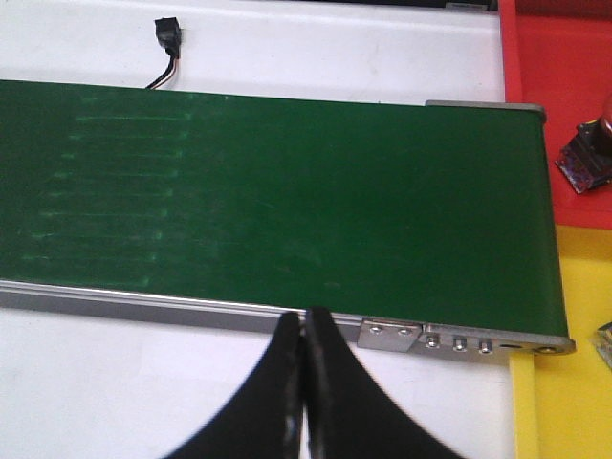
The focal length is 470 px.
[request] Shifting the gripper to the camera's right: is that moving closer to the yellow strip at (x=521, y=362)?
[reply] yes
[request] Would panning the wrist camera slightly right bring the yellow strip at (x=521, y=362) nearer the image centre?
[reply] yes
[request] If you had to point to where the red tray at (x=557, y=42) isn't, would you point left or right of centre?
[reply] left
